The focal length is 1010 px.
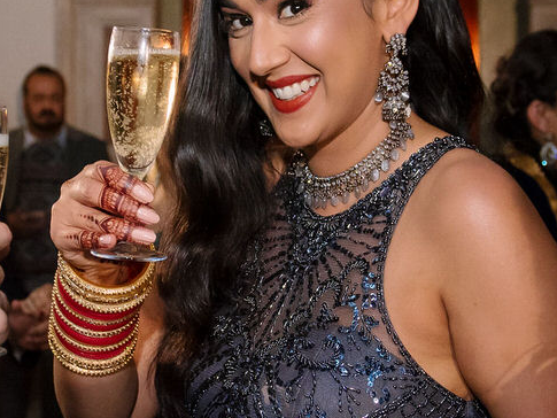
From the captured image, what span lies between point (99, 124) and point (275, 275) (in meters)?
3.96

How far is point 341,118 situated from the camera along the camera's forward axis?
155cm

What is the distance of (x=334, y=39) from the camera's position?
1.51 meters

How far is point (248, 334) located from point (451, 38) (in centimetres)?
57

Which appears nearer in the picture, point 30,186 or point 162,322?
point 162,322

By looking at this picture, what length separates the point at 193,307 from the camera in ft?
5.43

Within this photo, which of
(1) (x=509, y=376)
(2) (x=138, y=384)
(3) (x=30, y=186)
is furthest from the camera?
(3) (x=30, y=186)

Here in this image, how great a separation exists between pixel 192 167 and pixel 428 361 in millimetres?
564

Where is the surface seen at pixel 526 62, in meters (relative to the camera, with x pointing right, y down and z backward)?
(0.86, -0.52, -3.79)

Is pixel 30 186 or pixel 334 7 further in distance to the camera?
pixel 30 186

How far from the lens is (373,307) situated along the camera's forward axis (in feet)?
4.86

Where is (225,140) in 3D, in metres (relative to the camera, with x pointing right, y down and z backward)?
(-0.10, -0.12, -1.80)

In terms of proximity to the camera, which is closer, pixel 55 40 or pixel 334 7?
pixel 334 7

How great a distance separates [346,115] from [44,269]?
325 centimetres

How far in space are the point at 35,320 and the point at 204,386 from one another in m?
0.65

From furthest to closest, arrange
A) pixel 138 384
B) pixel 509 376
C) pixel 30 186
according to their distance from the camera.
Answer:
1. pixel 30 186
2. pixel 138 384
3. pixel 509 376

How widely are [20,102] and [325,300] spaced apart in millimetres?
4295

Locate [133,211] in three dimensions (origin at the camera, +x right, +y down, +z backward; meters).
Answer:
(-0.19, 0.00, -1.32)

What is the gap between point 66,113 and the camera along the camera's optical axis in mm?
5393

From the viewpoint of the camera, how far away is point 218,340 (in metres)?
1.61

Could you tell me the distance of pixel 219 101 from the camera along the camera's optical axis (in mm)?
1813

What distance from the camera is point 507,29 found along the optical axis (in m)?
5.92

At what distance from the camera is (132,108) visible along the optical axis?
4.29 ft
